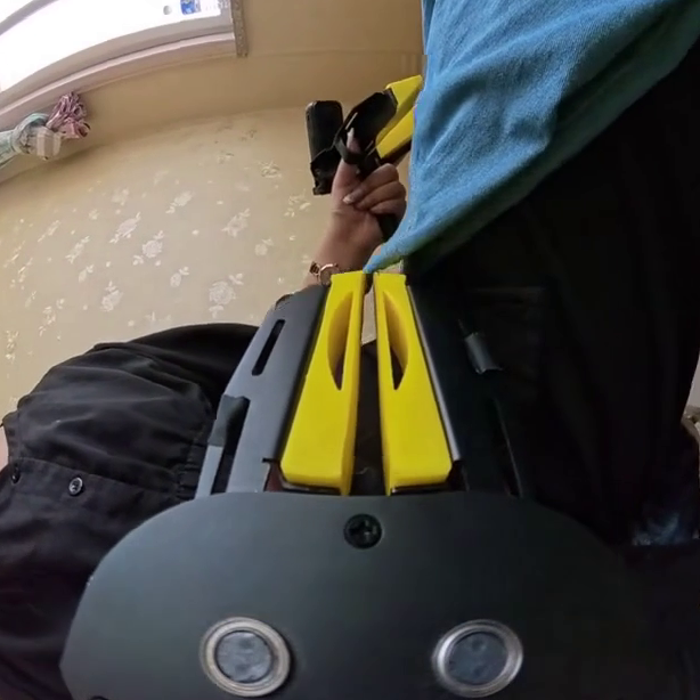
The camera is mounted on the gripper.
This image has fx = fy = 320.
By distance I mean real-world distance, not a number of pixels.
Pixel 307,2 and pixel 130,262: distance? Tell me briefly.
=> Roughly 43.9in.
Find the distance between pixel 147,147 and pixel 132,221. Tell me briefly.
=> approx 18.1in
How much further from the lens than pixel 132,221 is pixel 286,154? Tell me briefly.
=> By about 6.5in.
So is pixel 147,147 further from the camera than 27in, would you say? True or false?
=> True.
Please report the distance between the lens and pixel 227,53. Tell me briefly.
=> Somewhere near 32.7in.
